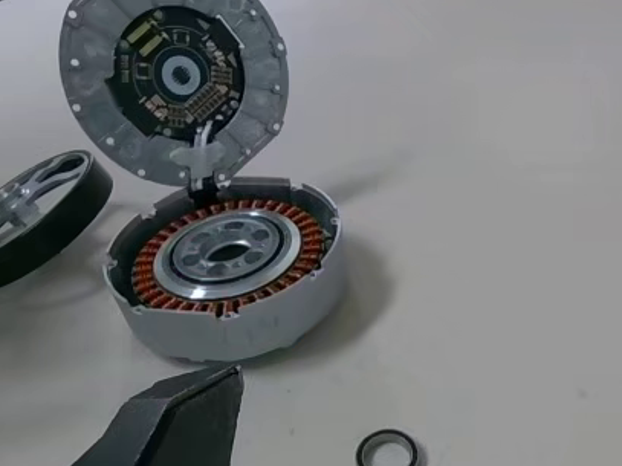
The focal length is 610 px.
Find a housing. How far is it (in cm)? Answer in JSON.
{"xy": [255, 326], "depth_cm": 21.6}
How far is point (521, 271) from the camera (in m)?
0.25
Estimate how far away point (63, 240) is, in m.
0.26
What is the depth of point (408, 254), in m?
0.27
